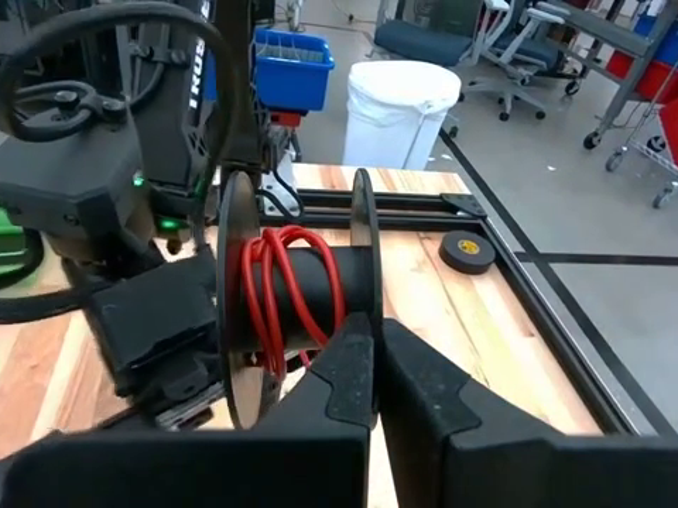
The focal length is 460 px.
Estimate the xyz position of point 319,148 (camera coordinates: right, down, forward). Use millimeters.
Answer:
(-104, -563, 2447)

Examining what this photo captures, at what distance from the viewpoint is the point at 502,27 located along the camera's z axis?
9.837ft

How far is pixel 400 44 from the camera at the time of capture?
259.5 centimetres

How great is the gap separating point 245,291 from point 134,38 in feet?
0.865

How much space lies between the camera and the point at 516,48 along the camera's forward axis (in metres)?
3.190

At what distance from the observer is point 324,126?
266.8cm

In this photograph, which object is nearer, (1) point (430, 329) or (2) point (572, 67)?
(1) point (430, 329)

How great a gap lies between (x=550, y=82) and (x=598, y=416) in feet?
14.390

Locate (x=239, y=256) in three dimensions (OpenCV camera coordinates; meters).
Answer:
(-0.027, 0.001, 0.122)

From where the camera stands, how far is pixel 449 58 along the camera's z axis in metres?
2.580

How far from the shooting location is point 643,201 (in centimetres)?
269.9

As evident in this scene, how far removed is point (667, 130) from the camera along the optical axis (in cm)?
270.9

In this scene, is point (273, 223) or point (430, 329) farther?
point (273, 223)

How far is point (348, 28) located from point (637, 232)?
9.713 feet

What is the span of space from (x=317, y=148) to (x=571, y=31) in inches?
95.47

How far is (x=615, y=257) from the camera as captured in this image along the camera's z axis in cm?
218.5

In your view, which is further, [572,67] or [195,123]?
[572,67]

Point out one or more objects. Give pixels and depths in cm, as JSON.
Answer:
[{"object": "reel", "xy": [287, 299], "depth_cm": 12.4}]
